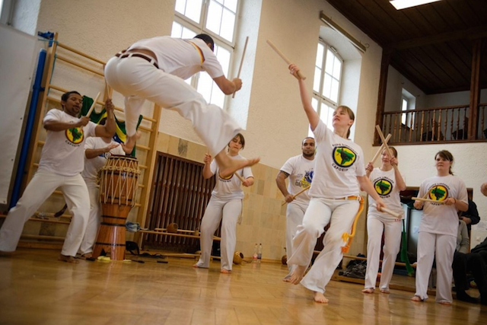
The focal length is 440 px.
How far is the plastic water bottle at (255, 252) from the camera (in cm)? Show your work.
Edges: (256, 243), (254, 261)
Actual span ~ 34.6 cm
Span in the image = sqrt((256 - 254)**2 + (261 - 243)**2) = 18 px
Depth = focal length * actual span / span in the image = 440 * 34.6 / 18 = 845.8 cm
